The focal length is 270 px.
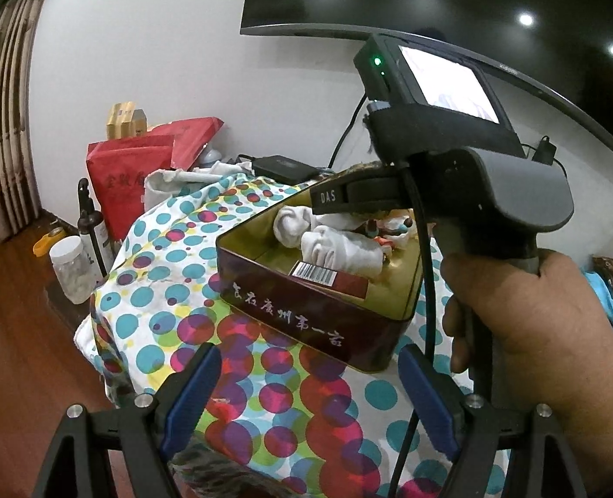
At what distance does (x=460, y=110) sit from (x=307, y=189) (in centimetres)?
23.6

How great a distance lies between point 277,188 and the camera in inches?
17.99

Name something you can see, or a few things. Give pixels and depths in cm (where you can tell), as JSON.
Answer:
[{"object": "plastic jar", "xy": [71, 266]}, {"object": "dotted tablecloth", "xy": [269, 414], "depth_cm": 14.2}, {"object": "tin", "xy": [295, 313], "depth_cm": 18.3}, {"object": "dark bottle", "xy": [93, 227], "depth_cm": 35.8}, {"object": "television", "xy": [444, 27]}]

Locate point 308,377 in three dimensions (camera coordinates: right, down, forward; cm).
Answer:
(0.1, 8.8, 16.9)

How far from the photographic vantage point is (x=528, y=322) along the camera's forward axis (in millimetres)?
65

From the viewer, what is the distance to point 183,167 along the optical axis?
497 millimetres

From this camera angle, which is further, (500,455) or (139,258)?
(139,258)

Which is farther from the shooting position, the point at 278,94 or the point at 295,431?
the point at 278,94

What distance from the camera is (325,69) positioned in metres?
0.463

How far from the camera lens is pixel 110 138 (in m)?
0.416

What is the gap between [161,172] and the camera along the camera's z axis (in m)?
0.376

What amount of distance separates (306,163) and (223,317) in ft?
1.486

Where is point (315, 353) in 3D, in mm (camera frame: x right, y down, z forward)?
(6, 77, 188)

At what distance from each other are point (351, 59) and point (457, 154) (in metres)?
0.505

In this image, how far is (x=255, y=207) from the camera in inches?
15.54

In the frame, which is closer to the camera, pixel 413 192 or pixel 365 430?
pixel 413 192

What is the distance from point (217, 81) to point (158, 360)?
2.111ft

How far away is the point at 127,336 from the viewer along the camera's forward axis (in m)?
0.171
